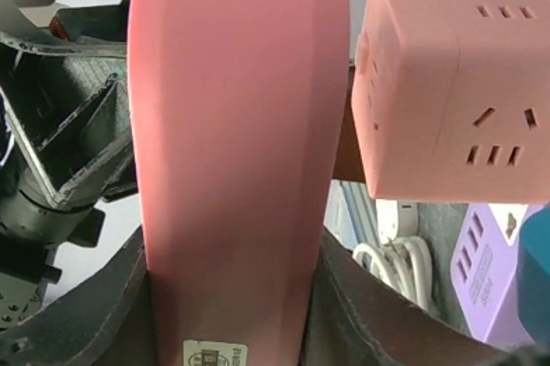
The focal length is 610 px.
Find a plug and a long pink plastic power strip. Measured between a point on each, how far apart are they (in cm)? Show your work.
Plug: pixel (483, 48), depth: about 16.6 cm
Long pink plastic power strip: pixel (239, 20), depth: about 8.2 cm
Gap across the image: about 6.8 cm
Depth gap = 16.6 - 8.2 = 8.4 cm
Distance = sqrt(gap across the image^2 + depth gap^2) = sqrt(6.8^2 + 8.4^2) = 10.8 cm
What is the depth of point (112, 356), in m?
0.08
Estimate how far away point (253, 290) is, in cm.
10.6
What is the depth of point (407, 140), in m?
0.18
